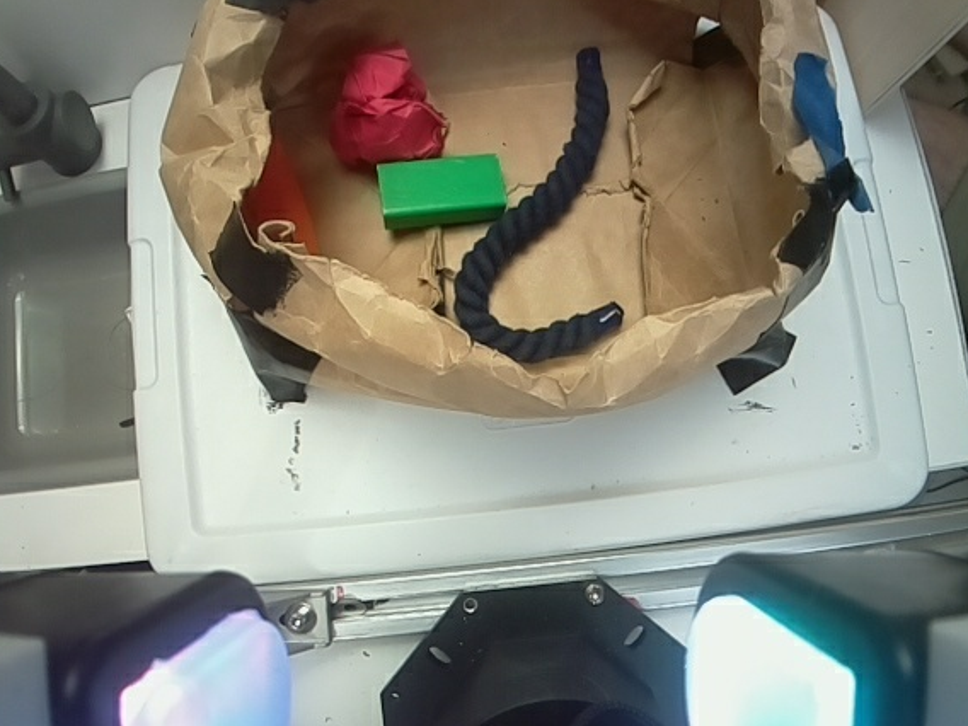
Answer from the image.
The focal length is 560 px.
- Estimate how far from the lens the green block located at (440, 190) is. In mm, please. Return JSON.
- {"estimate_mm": 274}
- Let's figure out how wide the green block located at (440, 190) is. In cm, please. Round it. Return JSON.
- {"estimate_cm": 3}
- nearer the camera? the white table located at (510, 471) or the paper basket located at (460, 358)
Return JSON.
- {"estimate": "paper basket"}
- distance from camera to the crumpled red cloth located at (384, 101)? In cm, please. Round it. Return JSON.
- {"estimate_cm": 25}
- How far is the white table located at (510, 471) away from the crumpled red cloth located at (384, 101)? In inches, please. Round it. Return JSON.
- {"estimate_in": 7}
